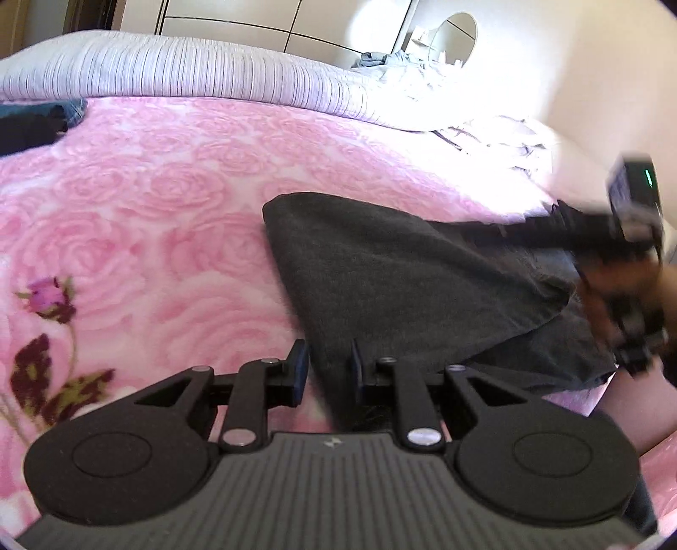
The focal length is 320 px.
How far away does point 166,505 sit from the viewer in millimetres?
37

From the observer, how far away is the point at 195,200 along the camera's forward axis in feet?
0.908

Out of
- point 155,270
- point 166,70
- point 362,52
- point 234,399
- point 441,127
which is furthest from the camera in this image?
point 362,52

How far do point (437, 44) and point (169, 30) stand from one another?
1618 mm

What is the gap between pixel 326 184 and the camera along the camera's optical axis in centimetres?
39.7

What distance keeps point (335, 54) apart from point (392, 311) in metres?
2.055

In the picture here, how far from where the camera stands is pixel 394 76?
41.25 inches

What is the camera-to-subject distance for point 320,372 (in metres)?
0.162

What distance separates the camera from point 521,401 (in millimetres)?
71

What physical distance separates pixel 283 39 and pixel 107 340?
1996mm

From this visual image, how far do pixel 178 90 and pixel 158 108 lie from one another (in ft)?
0.301

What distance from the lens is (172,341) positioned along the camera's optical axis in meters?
0.159

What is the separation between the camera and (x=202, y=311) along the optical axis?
0.184 meters

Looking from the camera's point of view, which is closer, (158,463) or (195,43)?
(158,463)

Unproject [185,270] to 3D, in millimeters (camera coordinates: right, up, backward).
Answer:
(-106, 3, -206)

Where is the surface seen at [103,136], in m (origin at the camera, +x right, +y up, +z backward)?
(-0.351, 0.210, -0.344)

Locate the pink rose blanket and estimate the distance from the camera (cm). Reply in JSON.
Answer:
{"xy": [140, 220], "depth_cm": 22.9}

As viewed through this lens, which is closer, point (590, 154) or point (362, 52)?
point (590, 154)

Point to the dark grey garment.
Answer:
(406, 279)
